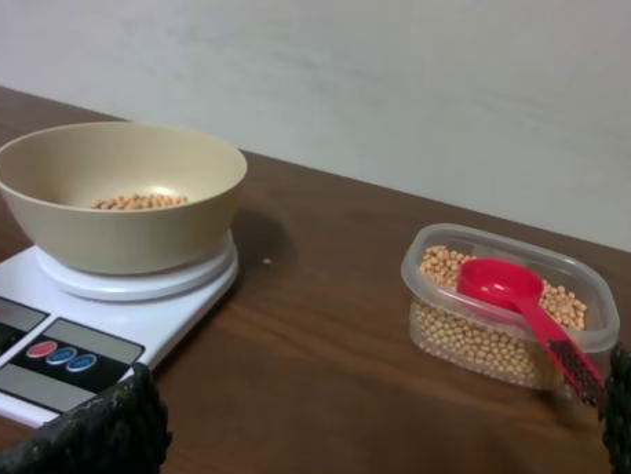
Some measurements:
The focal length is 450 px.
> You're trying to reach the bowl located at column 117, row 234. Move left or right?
left
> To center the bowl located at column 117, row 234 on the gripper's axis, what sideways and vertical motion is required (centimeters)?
left: 16.0 centimeters, down: 3.7 centimeters
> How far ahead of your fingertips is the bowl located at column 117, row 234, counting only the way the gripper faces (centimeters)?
18.1 centimeters
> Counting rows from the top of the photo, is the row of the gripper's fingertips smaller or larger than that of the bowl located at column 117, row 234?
larger
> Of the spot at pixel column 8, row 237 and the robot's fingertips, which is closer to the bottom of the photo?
the robot's fingertips
